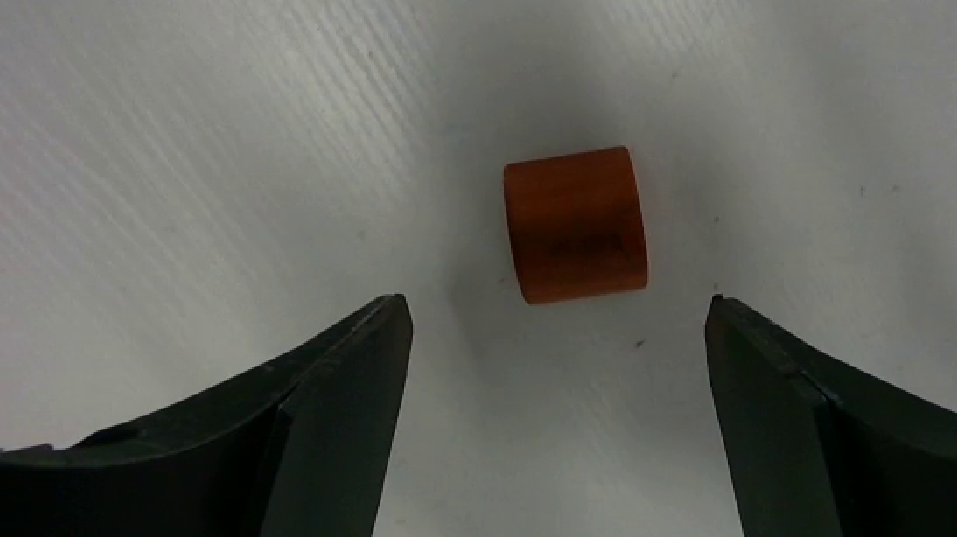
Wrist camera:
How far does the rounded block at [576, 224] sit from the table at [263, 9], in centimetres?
8.4 centimetres
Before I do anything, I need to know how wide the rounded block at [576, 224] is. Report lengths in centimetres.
2.9 centimetres
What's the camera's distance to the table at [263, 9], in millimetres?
151 millimetres
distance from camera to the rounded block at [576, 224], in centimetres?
15.3 centimetres
